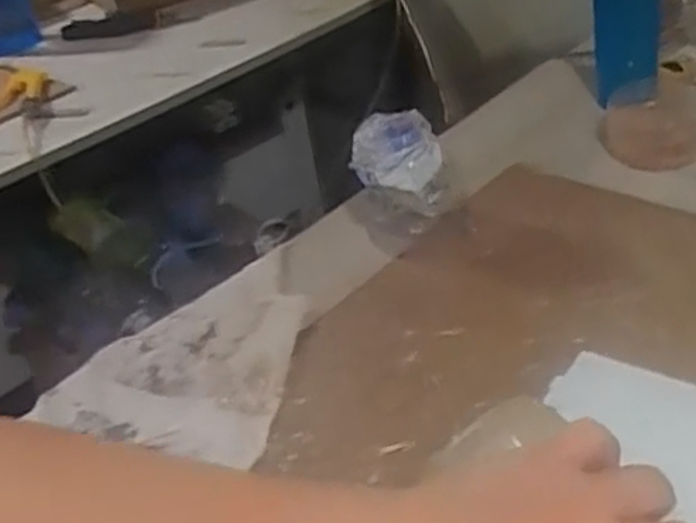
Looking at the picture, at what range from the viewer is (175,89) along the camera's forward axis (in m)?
1.434

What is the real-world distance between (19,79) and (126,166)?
0.239 metres

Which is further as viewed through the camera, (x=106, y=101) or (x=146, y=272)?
(x=146, y=272)

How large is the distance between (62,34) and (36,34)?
0.216 feet

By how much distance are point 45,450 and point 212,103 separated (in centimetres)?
124.9

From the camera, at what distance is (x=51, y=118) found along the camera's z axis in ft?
4.745

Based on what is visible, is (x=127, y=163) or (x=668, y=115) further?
(x=127, y=163)

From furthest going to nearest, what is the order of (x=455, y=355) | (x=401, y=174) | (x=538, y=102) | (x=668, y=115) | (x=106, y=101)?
1. (x=106, y=101)
2. (x=538, y=102)
3. (x=668, y=115)
4. (x=401, y=174)
5. (x=455, y=355)

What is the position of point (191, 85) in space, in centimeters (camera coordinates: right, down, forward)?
(-25.3, -29.0, 144.2)

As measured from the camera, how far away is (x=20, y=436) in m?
0.324

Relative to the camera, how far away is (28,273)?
66.92 inches

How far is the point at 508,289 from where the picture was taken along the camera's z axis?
771 millimetres

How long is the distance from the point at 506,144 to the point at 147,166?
0.769 m

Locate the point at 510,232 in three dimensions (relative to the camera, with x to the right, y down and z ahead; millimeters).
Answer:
(160, -28, 839)

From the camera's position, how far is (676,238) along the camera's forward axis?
31.04 inches

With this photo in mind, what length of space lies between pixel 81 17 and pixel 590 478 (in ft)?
5.884

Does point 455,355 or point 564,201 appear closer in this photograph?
point 455,355

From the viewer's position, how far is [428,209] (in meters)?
0.820

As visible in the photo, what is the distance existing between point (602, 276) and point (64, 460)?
55.7cm

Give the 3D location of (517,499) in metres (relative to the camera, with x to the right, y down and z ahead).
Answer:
(0.059, 0.082, 0.303)

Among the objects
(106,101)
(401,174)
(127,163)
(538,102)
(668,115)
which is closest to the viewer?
(401,174)

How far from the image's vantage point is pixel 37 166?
1.296 meters

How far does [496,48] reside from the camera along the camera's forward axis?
5.641 ft
